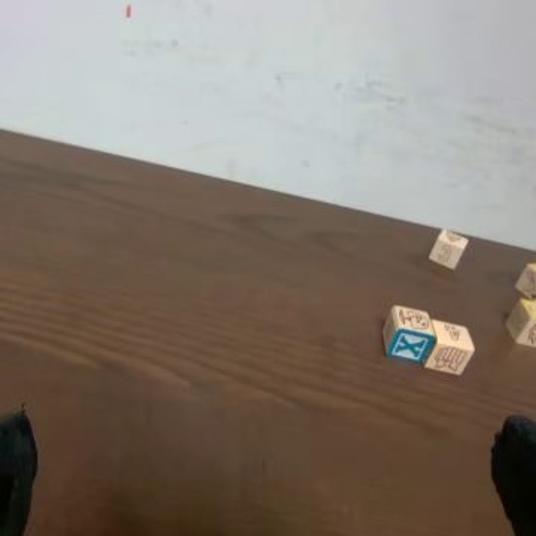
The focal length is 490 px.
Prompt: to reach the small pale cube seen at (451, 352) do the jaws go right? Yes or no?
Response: yes

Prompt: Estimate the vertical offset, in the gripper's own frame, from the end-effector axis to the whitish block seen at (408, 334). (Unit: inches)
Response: 5.4 down

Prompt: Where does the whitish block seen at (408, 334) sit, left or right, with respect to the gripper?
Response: right

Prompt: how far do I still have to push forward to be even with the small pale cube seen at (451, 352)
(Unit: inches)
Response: 9.3

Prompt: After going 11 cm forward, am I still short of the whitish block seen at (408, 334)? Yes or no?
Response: yes

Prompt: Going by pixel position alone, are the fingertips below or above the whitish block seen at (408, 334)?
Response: below

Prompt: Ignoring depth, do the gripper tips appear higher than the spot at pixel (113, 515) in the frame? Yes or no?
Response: yes

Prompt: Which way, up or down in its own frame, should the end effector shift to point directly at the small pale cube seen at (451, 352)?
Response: down

